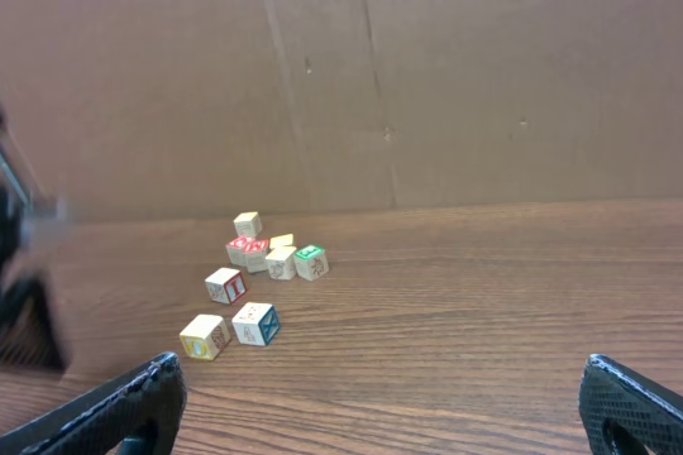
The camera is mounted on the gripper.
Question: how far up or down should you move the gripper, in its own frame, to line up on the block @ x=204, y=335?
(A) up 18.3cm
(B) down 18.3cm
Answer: (B) down 18.3cm

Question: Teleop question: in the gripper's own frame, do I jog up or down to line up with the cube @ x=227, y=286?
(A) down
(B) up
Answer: (A) down

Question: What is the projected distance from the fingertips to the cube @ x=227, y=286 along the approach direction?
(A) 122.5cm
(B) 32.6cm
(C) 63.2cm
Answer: (B) 32.6cm

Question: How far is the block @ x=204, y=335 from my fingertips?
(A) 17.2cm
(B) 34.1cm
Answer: (B) 34.1cm

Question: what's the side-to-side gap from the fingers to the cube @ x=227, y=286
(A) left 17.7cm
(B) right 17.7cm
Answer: (A) left 17.7cm

